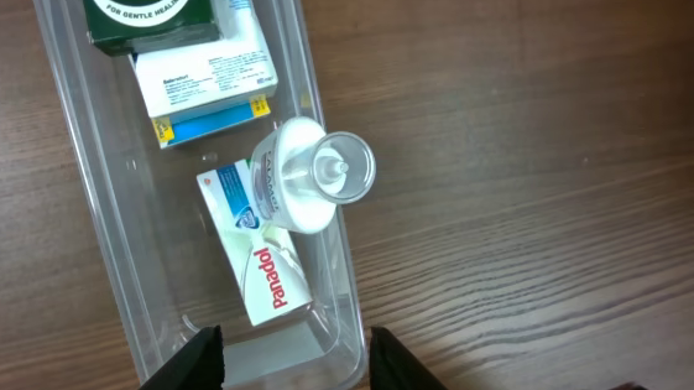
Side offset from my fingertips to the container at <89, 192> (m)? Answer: Left by 0.108 meters
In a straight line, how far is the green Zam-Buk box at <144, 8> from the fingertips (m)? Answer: 0.191 meters
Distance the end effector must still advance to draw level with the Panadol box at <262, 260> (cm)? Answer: 17.7 centimeters
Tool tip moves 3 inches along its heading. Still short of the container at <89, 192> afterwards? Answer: Yes
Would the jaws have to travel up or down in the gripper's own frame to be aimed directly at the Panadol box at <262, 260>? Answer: Down
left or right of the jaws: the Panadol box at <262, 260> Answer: Left
